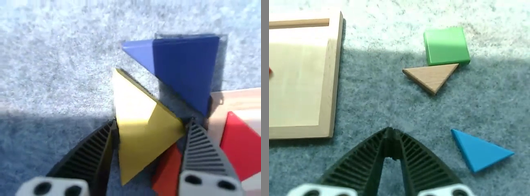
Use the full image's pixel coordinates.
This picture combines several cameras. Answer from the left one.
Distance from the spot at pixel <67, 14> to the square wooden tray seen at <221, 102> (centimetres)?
approx. 9.6 centimeters
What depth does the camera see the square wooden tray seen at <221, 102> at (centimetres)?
approx. 11.0 centimeters
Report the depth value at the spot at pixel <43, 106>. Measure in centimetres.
approx. 11.4 centimeters
